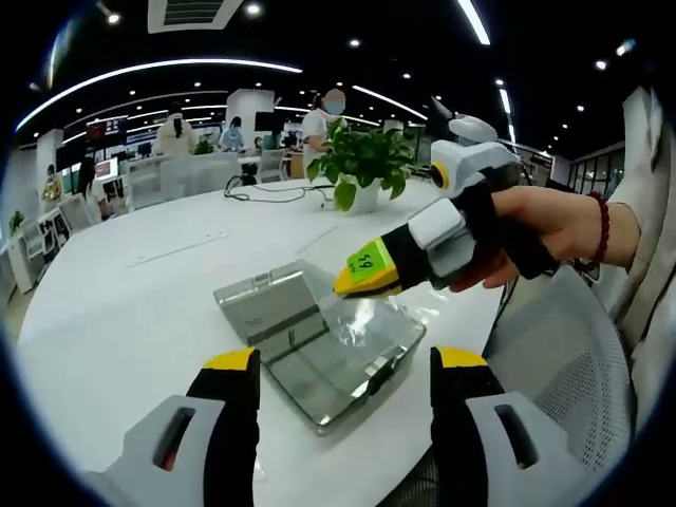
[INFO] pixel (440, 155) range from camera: 16.4 centimetres
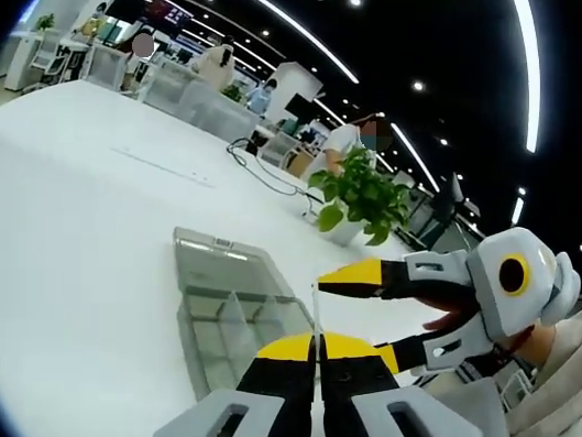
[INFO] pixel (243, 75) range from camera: 528.6 centimetres
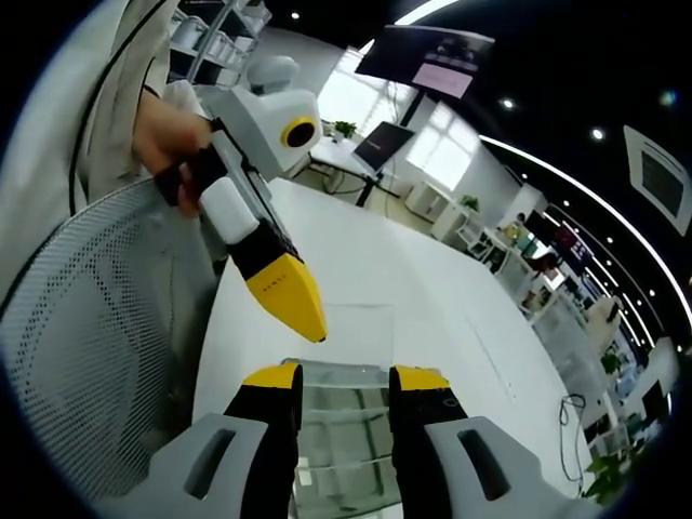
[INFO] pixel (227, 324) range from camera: 24.1 centimetres
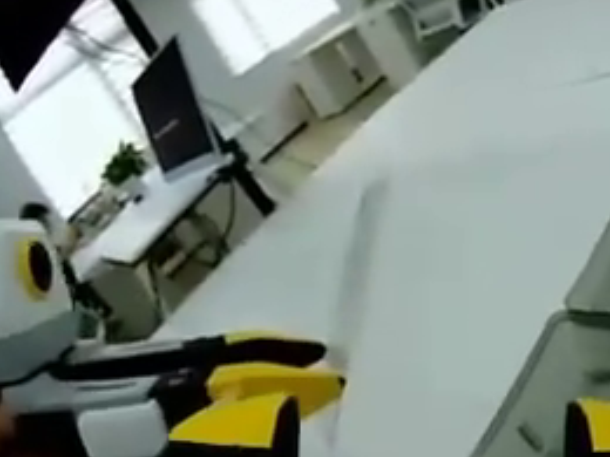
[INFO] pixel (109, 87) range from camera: 438.1 centimetres
